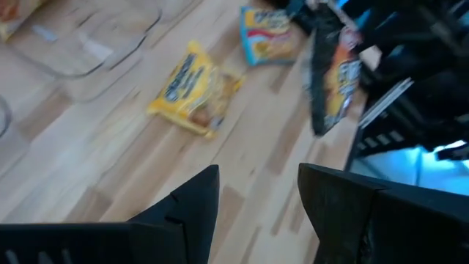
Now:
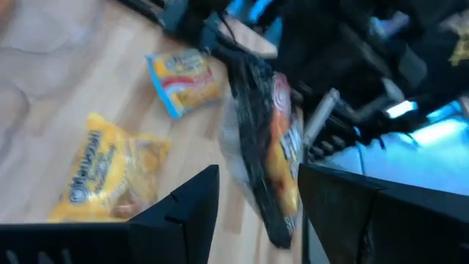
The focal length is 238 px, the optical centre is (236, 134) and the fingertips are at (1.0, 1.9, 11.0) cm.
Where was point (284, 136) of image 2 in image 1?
[344, 66]
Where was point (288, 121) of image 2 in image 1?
[350, 52]
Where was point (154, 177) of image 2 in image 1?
[225, 101]
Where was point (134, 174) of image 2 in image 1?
[212, 93]
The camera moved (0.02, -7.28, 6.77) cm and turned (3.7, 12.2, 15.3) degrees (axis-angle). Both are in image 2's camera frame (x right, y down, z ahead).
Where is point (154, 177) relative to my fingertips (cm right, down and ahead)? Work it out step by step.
Match in image 1: (225, 101)
Lens distortion: small
With the camera's turn undone = (225, 101) rotated by (-3.7, -12.2, -15.3) degrees = (167, 127)
Shift in y = 127 - 177 = -50 px
Pixels from centre = 127 - 134 = -7 px
Depth = (focal length · move down - pixels from centre · move ahead) / shift = (238 · (-7.28) - (-7) · 6.77) / (-50) = (-1732.64 - (-47.39)) / (-50) = -1685.25 / (-50) = 33.7 cm
Right of the camera = (x - centre x) · depth / focal length = (154 - 236) · 33.7 / 238 = -11.6 cm
Down from the camera = (y - centre y) · depth / focal length = (177 - 134) · 33.7 / 238 = 6.1 cm
Offset = (right, down, depth) - fingertips = (-11.6, 6.1, 33.7) - (1.0, 1.9, 11.0) = (-12.6, 4.2, 22.7) cm
Between the fingers? no
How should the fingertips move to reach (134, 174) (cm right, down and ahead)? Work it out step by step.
Match in image 1: (212, 93)
Lens distortion: small
With the camera's turn undone = (212, 93) rotated by (-3.7, -12.2, -15.3) degrees = (151, 122)
Shift in y = 122 - 174 = -52 px
Pixels from centre = 122 - 134 = -12 px
Depth = (focal length · move down - pixels from centre · move ahead) / shift = (238 · (-7.28) - (-12) · 6.77) / (-52) = (-1732.64 - (-81.24)) / (-52) = -1651.4 / (-52) = 31.8 cm
Right of the camera = (x - centre x) · depth / focal length = (134 - 236) · 31.8 / 238 = -13.6 cm
Down from the camera = (y - centre y) · depth / focal length = (174 - 134) · 31.8 / 238 = 5.3 cm
Offset = (right, down, depth) - fingertips = (-13.6, 5.3, 31.8) - (1.0, 1.9, 11.0) = (-14.6, 3.4, 20.8) cm
Between the fingers? no
